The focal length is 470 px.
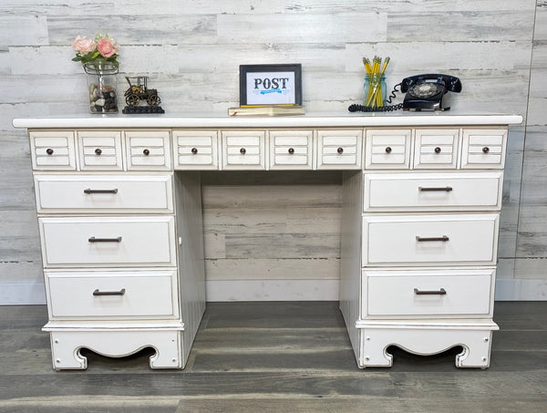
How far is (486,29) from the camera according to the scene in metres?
2.26

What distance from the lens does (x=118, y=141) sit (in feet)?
5.75

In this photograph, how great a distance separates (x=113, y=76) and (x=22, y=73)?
1.63 ft

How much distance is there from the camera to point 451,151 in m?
1.75

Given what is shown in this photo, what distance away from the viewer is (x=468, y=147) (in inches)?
68.7

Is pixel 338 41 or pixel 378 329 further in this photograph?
pixel 338 41

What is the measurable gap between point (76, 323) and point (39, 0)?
1519 mm

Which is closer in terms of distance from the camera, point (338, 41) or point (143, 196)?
point (143, 196)

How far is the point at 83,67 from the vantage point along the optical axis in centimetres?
231

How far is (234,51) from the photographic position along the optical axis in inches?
90.2

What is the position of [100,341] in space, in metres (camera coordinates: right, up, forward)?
(-0.69, -0.54, 1.88)

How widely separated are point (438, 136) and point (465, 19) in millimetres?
866

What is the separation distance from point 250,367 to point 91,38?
169 cm

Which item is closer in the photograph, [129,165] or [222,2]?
[129,165]

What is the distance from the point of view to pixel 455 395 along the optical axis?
1.74 meters

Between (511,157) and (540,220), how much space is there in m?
0.37

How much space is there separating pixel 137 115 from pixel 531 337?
200cm

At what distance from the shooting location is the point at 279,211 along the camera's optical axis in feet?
8.09

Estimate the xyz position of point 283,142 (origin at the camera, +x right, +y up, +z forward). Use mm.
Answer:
(39, 237, 1765)

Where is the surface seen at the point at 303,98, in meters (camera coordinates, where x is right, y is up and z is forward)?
(0.15, 0.53, 2.33)

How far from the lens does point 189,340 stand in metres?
2.04
